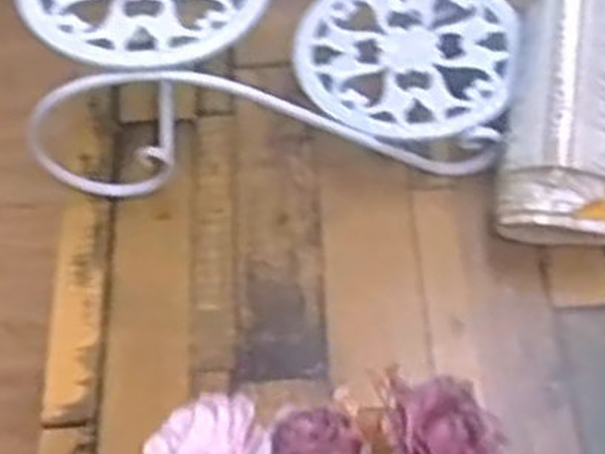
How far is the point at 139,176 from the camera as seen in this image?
103.4cm

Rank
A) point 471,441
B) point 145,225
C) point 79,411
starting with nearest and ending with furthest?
point 471,441, point 79,411, point 145,225

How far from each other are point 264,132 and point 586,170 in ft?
1.06

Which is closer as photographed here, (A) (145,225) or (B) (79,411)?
(B) (79,411)

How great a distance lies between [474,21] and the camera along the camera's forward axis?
1.04 metres

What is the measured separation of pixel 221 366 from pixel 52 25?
32.4 centimetres

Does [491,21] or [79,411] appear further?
[491,21]

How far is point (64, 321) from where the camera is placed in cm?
93.1

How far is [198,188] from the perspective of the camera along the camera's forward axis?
3.357ft

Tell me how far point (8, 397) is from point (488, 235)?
3.387ft

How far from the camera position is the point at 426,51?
1.02 meters

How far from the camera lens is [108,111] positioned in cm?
107.3

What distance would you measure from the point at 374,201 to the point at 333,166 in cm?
5.9

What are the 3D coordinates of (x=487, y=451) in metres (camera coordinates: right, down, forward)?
(0.088, 0.107, 0.498)

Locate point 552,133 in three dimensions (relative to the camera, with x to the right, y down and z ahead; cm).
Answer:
(21.4, -7.9, 91.4)

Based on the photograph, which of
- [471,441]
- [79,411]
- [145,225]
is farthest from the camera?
[145,225]

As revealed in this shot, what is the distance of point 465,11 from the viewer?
3.471ft

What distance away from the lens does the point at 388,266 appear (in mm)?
951

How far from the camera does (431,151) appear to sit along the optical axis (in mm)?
1007

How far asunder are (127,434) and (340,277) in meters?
0.24

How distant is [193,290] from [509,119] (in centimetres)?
32.6

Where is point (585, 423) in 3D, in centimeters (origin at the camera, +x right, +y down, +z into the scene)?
(22.9, 16.0, 85.2)
